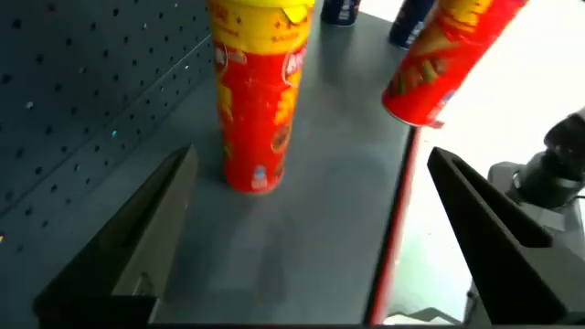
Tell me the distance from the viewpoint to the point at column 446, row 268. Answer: 121.1 cm
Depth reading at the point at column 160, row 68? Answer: 32.8 cm
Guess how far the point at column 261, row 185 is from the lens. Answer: 29.7 cm
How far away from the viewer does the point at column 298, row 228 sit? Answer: 30.0 cm
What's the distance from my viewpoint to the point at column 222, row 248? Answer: 28.3 cm
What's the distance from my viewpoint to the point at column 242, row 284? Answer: 26.5 cm
